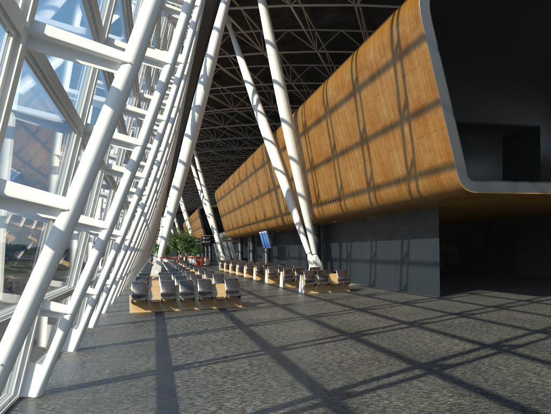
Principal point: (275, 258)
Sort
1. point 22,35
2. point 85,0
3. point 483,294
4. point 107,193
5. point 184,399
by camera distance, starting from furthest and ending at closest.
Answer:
point 483,294 → point 107,193 → point 184,399 → point 85,0 → point 22,35

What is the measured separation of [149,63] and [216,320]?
694 centimetres

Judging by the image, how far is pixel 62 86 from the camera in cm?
444

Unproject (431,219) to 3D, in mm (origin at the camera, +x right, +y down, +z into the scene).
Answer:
(5380, -1361, 16383)

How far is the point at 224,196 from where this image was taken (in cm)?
4496

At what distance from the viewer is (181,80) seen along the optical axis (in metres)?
8.76

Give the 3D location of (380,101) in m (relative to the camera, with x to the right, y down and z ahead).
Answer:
(3.18, -4.78, 14.42)

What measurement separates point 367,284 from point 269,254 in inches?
686

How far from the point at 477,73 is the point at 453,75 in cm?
101

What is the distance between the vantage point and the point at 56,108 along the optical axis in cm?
471

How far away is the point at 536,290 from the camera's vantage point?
17.5 meters

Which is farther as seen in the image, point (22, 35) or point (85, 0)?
point (85, 0)

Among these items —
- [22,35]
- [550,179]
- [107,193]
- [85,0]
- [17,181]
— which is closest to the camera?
[22,35]

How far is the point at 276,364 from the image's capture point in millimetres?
7120

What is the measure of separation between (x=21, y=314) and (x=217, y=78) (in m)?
42.6

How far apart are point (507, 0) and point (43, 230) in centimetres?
1337

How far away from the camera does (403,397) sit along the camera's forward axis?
5.41 m

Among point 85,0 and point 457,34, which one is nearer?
point 85,0

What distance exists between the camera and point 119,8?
673 cm

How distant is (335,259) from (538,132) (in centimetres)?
1083

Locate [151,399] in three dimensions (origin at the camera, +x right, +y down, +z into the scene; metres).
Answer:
(-1.45, 1.64, 5.56)

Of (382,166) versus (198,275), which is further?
(198,275)

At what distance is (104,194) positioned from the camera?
9809mm
